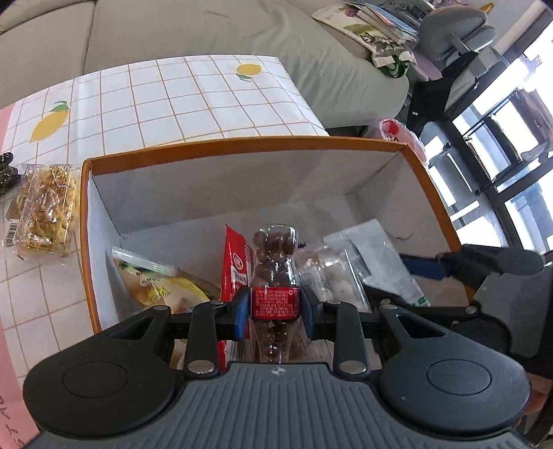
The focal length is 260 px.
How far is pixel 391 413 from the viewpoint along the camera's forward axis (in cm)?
4.2

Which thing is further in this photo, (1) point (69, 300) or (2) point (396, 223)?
(2) point (396, 223)

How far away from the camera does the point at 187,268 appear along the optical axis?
22.8cm

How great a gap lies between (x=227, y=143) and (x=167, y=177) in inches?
1.89

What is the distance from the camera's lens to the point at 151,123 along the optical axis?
10.93 inches

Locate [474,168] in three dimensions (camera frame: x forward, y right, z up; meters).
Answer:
(1.500, 1.493, 0.481)

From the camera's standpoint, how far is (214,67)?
0.36m

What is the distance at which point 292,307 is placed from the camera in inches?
5.17

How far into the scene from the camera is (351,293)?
0.575 feet

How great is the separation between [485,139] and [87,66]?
89.19 inches

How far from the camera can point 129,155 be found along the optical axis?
0.13 metres

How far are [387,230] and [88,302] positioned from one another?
0.30 meters

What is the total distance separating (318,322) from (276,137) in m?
0.13

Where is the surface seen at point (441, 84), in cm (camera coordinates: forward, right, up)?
(80.3, 69.6, 62.7)

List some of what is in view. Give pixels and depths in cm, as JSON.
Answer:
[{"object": "sofa", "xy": [208, 31], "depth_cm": 40.6}, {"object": "yellow-green packet", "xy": [162, 279], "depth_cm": 15.6}, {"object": "red packet", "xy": [235, 266], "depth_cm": 19.8}, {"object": "orange-rimmed white box", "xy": [242, 143], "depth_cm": 16.6}]

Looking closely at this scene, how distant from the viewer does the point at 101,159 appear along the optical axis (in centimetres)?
12.0

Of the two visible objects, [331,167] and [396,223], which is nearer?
[331,167]

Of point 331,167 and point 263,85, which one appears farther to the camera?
point 263,85
